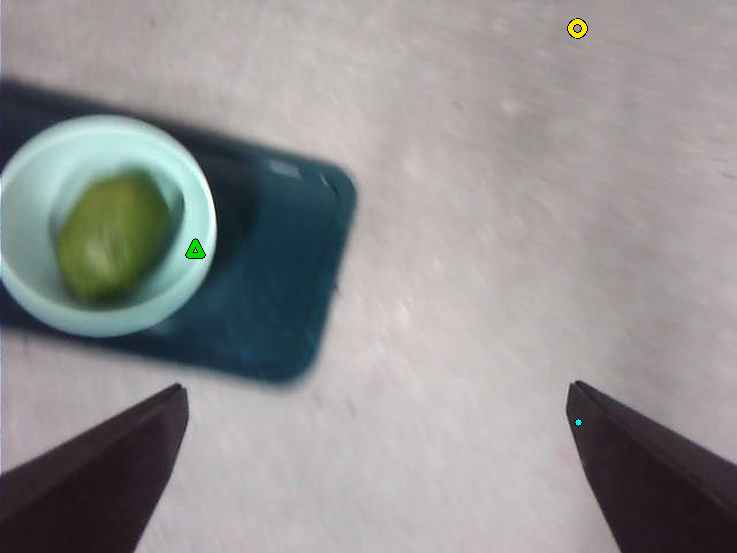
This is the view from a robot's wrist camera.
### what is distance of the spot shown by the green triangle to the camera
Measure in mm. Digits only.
320

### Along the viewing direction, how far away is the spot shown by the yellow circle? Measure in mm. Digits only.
409

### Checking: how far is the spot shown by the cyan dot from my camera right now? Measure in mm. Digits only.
117

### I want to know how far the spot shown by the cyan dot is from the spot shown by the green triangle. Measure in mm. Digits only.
262

